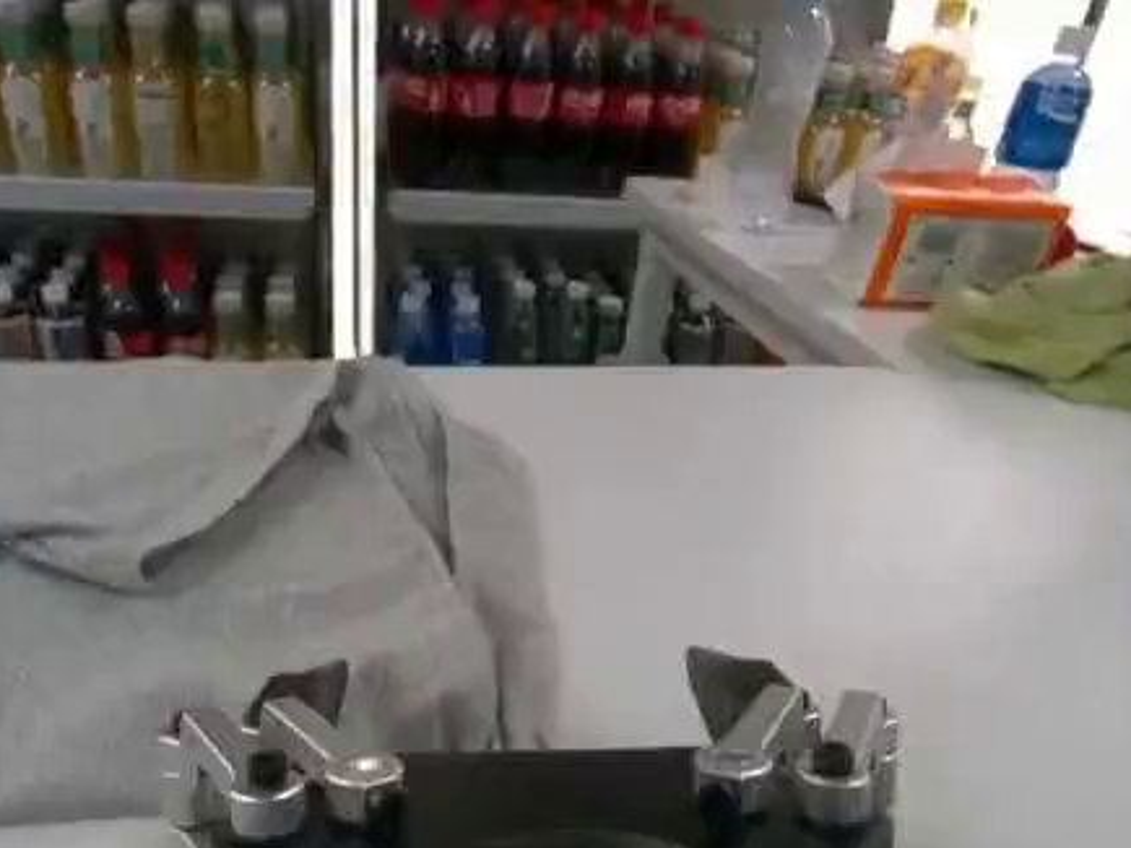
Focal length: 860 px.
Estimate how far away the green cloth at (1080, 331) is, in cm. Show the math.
True size ≈ 9.5 cm
Edges: (1063, 263), (1098, 404)
Apparent size = √((1098 - 1063)² + (404 - 263)²) = 145 px
Distance = focal length × true size / apparent size = 860 × 9.5 / 145 = 56.3 cm
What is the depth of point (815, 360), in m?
0.677
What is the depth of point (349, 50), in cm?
94.1
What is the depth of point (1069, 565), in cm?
36.6
